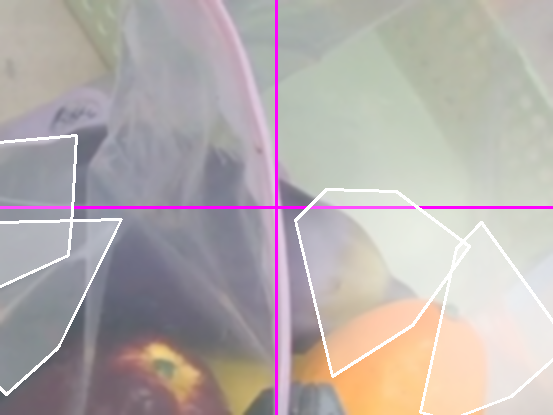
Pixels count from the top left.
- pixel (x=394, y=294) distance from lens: 267 mm
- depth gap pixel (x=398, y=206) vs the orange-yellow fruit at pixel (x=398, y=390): 307 mm
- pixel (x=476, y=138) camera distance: 556 mm
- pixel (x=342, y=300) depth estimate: 254 mm
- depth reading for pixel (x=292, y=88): 528 mm
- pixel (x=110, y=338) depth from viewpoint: 227 mm
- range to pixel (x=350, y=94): 550 mm
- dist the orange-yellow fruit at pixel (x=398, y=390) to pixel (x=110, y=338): 77 mm
